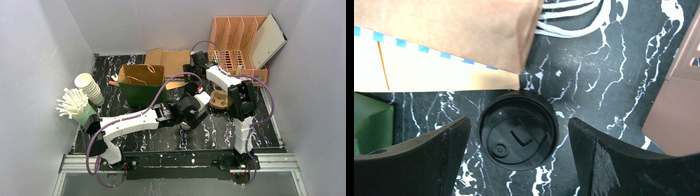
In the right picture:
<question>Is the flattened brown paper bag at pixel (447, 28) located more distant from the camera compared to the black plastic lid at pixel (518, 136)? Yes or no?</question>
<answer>No</answer>
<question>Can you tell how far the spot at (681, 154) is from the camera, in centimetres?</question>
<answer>14.3</answer>
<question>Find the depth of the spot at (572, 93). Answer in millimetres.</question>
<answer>198</answer>
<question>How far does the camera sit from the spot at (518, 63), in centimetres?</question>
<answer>13.8</answer>
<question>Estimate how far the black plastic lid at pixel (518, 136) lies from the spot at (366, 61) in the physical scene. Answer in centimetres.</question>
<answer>20.2</answer>
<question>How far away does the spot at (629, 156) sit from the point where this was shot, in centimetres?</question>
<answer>6.4</answer>
